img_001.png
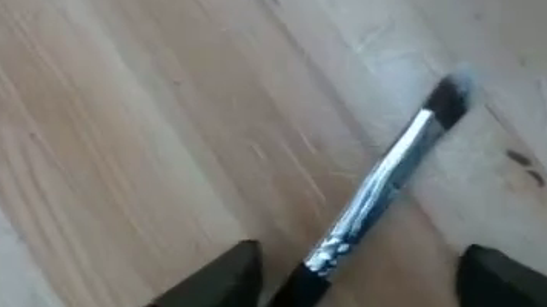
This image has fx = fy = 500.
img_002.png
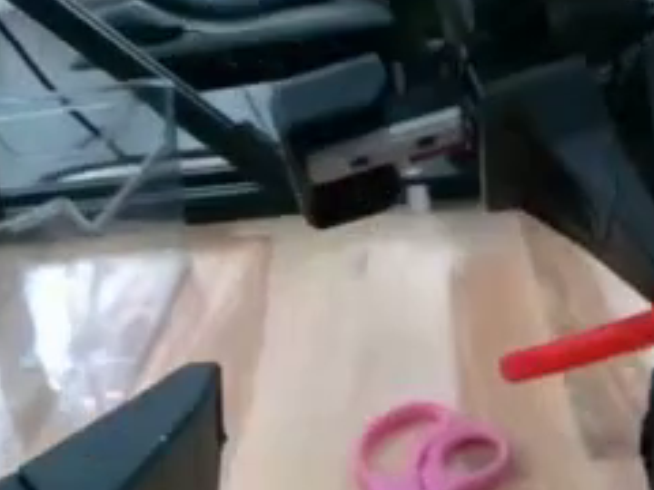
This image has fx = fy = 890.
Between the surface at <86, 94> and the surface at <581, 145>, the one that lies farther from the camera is the surface at <86, 94>.
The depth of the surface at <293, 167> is 25.4 centimeters.
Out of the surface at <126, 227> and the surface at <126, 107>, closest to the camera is the surface at <126, 227>.
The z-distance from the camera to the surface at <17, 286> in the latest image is 31.8 centimeters.
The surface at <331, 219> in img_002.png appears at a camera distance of 28.0 centimeters.
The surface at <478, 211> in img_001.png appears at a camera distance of 9.4 centimeters.
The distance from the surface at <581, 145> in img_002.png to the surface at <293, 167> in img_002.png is 8.0 centimeters.
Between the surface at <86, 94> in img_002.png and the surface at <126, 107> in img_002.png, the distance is 2.8 centimeters.
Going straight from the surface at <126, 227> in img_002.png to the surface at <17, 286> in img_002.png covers 8.7 centimeters.
